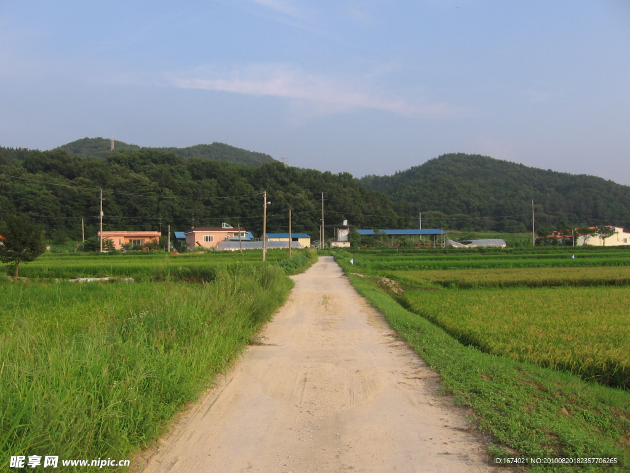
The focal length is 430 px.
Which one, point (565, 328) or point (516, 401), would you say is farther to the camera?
point (565, 328)

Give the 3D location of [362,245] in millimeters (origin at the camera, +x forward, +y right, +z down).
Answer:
(75875, 8486, 1588)

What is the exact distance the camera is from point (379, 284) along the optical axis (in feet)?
77.8

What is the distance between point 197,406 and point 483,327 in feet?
25.5

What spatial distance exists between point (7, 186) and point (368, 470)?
74.7m

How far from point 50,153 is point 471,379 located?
87.6m

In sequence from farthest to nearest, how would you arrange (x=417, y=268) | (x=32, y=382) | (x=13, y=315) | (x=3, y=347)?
(x=417, y=268), (x=13, y=315), (x=3, y=347), (x=32, y=382)

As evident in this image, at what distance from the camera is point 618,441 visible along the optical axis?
15.0ft

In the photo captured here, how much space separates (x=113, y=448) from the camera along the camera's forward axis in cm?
370

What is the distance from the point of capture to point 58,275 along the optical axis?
26.9m

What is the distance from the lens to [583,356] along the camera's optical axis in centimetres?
809

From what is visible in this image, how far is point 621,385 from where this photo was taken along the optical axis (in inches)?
295

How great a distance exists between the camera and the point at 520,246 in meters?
73.8

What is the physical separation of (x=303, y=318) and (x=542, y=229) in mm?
75712

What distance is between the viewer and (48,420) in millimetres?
3445

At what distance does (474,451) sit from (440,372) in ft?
8.72

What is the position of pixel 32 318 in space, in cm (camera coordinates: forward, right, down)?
(773, -511, 148)

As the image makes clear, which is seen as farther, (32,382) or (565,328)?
(565,328)

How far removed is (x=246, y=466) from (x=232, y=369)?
11.0 feet

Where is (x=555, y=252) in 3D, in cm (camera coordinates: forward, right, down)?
(5250, 2966, 193)

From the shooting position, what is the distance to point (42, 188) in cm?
6512

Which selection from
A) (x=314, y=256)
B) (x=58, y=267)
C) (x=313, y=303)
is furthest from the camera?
(x=314, y=256)

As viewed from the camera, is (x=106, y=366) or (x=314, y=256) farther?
(x=314, y=256)
